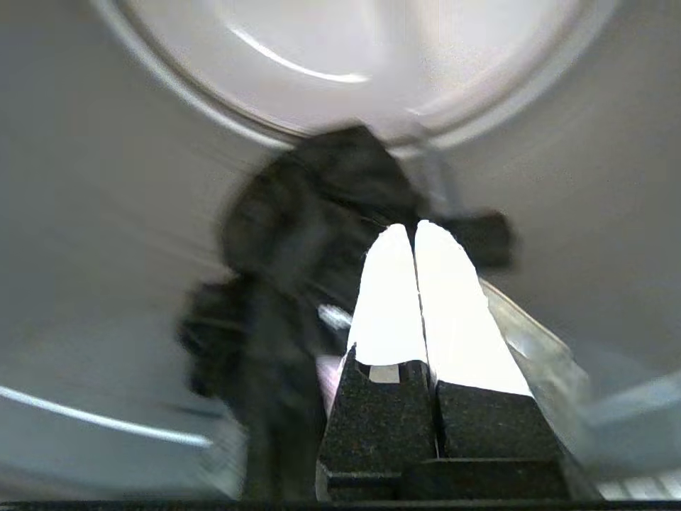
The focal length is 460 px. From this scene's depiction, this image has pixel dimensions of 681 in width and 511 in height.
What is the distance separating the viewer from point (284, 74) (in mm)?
657

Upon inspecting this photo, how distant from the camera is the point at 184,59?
642 mm

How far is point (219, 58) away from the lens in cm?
64.6

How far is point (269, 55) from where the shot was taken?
64.9 centimetres

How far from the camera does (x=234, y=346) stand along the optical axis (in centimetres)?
32.5

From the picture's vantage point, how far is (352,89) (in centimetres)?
65.4
